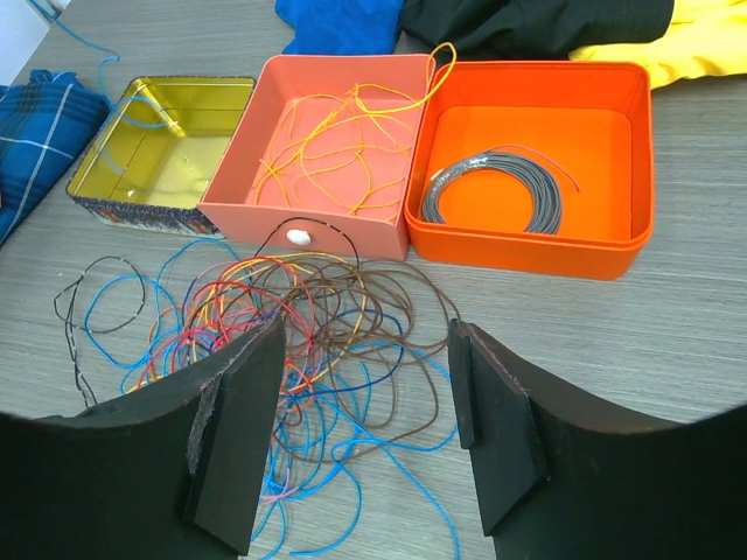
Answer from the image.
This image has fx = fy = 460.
**How close are the fingertips to the pale orange tray at 581,113, distance-wise? No need to be exact.**
Approx. 40 cm.

**Looking down the gripper's axis, how far ahead of the tips is the grey coil at 545,218? No need to be exact.**
Approx. 21 cm.

**how far left or right do the fingers have to go to be in line with the grey coil at 545,218
No need to be exact.**
15 cm right.

